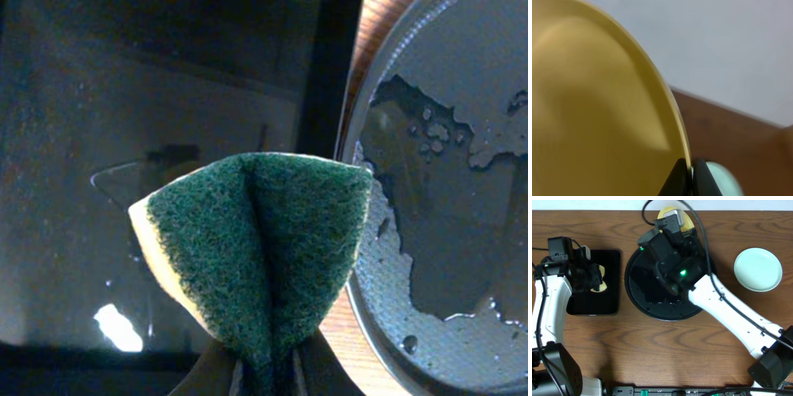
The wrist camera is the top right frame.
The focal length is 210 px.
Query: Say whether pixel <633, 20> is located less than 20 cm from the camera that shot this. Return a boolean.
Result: false
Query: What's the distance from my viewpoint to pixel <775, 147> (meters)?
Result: Looks like 0.710 m.
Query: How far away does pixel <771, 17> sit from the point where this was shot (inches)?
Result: The camera is 15.1 in from pixel <771, 17>.
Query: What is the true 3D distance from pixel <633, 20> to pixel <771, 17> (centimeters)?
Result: Straight line: 26.7 cm.
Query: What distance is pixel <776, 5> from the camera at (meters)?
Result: Close to 0.360 m.
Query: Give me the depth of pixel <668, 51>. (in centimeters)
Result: Depth: 45.0 cm.
